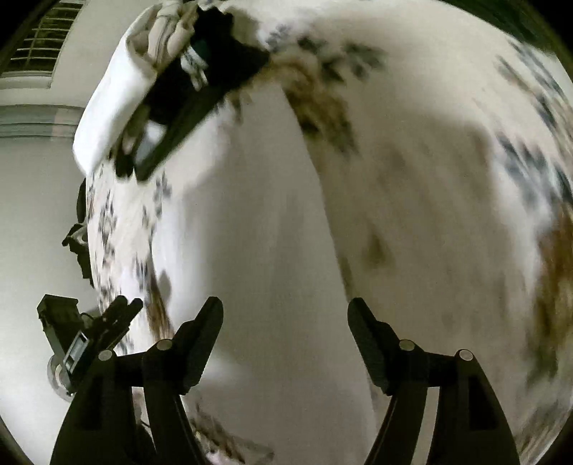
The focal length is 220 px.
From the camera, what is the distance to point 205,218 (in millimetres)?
277

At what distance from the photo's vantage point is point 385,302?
6.94 inches

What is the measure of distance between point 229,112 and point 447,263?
0.298 meters

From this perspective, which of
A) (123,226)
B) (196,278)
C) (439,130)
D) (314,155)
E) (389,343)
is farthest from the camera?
(123,226)

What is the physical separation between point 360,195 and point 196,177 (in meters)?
0.222

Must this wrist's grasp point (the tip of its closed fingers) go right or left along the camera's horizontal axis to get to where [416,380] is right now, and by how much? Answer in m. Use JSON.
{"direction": "right", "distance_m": 0.040}

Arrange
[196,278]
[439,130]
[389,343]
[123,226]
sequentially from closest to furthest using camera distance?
1. [389,343]
2. [439,130]
3. [196,278]
4. [123,226]

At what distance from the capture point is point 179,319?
0.320 m

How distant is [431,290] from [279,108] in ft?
0.781

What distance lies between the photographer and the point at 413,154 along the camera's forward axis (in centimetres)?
15.4

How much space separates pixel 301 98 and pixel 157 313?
43.2 centimetres

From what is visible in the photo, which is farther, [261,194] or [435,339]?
[261,194]

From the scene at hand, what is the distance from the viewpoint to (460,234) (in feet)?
0.456

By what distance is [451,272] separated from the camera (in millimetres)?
145

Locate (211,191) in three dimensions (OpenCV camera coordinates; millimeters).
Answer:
(-98, -61, 269)

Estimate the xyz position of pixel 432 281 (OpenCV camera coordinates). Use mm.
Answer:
(124, 37, 154)

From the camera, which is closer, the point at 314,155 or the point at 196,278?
the point at 314,155

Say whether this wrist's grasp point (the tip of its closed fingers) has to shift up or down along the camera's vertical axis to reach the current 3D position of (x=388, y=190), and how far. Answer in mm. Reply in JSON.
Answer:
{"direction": "up", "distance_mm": 77}

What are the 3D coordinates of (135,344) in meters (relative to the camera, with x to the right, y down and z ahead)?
(-0.413, 0.288, 0.439)

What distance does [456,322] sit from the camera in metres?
0.142

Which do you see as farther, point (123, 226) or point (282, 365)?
point (123, 226)

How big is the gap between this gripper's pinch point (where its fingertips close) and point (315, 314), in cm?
9.3

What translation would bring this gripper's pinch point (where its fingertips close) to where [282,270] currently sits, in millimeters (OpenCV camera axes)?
(-6, -4, 95)

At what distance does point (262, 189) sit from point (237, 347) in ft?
0.672

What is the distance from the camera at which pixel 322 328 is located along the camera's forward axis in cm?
20.6

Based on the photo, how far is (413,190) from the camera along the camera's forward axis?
15.7cm

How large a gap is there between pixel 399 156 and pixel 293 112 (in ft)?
0.384
